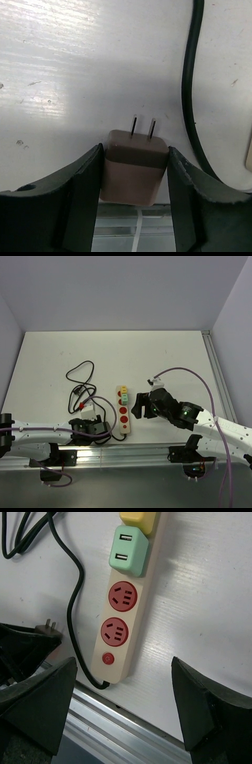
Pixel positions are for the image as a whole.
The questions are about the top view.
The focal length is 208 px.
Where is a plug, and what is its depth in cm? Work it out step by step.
Location: (133, 175)
Endpoints: (130, 204), (139, 133)
Span in the image = √((139 - 130)² + (204 - 133)²) = 72 px
Physical span ≈ 5.0 cm
Depth = focal length × physical span / span in the image = 208 × 5.0 / 72 = 14.4 cm
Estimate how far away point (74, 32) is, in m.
0.127
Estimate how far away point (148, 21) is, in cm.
13.4
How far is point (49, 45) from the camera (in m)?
0.127
